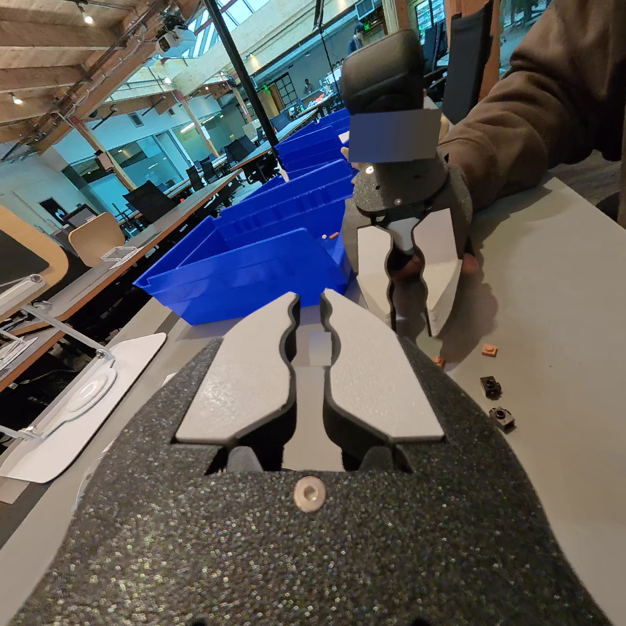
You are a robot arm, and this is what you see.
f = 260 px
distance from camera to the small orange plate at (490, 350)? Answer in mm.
190 mm
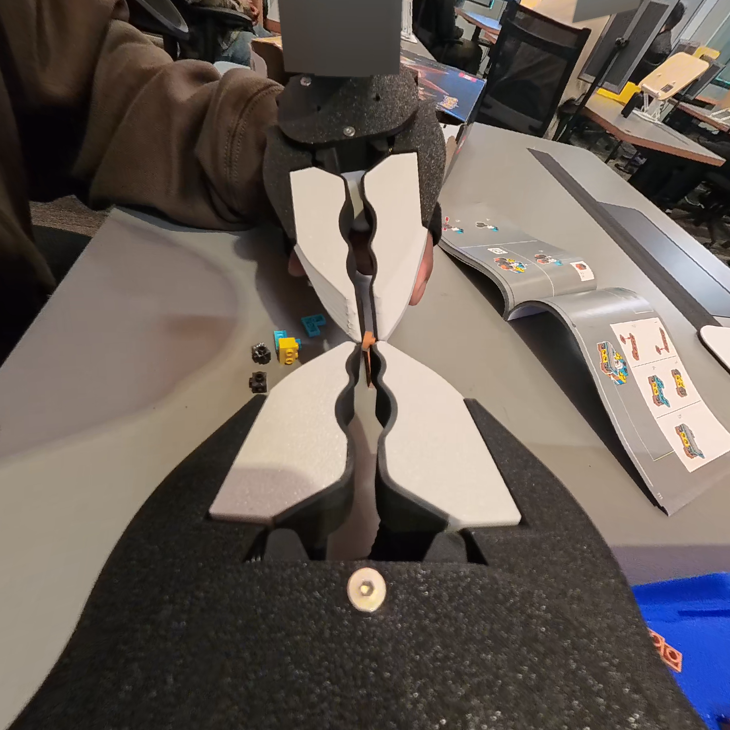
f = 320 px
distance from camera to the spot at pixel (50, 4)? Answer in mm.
212 mm
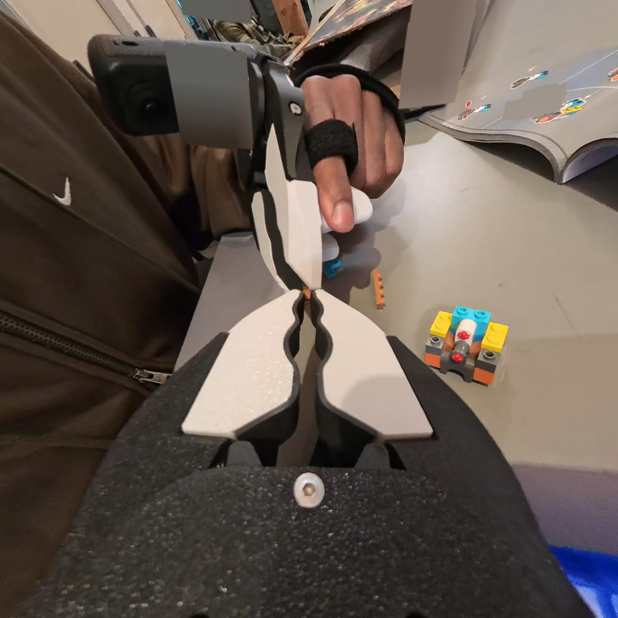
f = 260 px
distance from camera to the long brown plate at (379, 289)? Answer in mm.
188 mm
